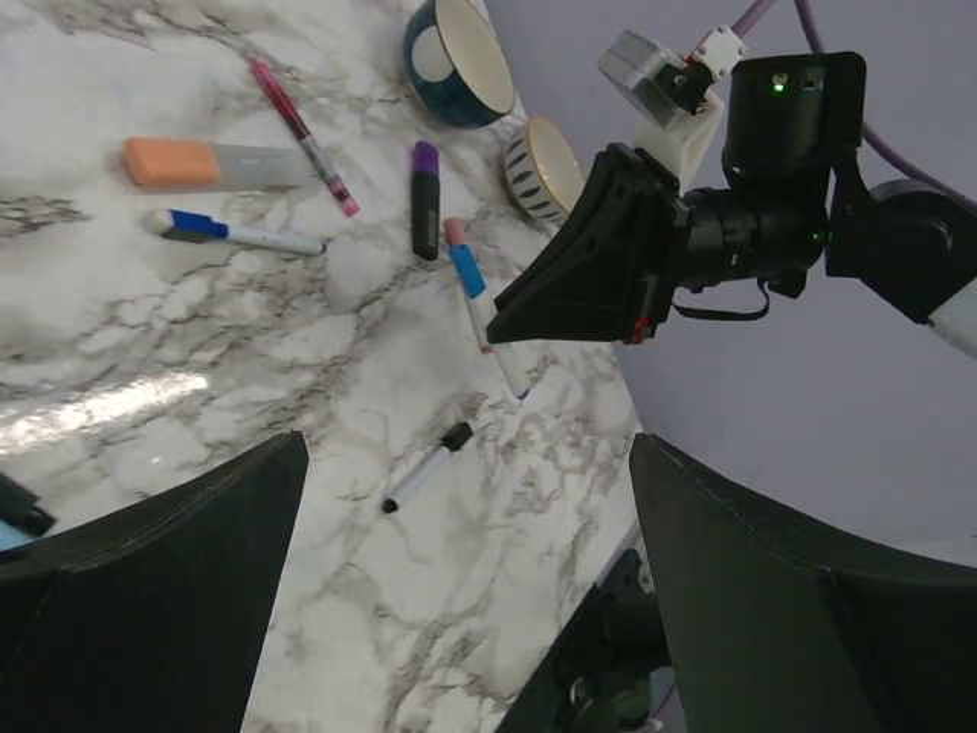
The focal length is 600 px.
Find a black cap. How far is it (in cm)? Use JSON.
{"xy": [460, 434], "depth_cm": 44.7}
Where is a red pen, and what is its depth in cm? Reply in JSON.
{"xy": [263, 72], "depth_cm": 39.2}
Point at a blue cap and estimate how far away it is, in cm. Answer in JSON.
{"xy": [473, 283], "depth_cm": 35.4}
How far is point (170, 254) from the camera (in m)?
0.311
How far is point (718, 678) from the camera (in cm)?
9.4
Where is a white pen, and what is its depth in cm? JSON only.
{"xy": [168, 222], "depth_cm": 30.2}
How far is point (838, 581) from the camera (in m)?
0.062
